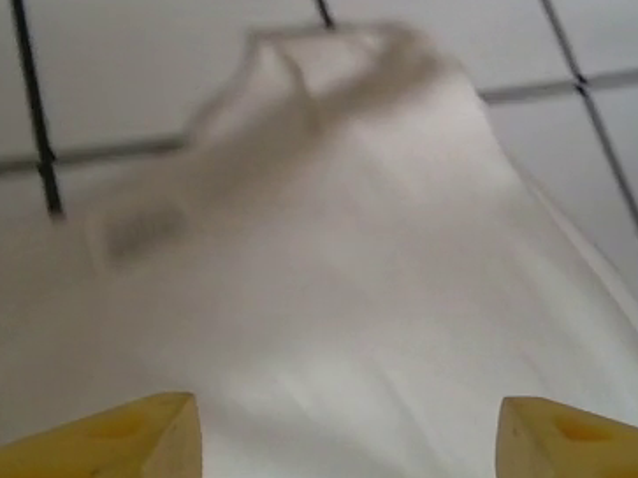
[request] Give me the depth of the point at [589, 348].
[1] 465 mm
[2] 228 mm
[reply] 2
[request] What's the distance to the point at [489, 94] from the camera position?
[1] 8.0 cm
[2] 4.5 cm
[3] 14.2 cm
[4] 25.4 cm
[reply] 4
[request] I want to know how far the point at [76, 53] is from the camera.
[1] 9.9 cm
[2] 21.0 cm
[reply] 2
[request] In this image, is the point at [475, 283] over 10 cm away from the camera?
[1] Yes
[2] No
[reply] 1
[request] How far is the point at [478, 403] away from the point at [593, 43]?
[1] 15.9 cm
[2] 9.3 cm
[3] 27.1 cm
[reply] 1
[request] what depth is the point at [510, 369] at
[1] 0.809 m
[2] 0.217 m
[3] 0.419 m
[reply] 2
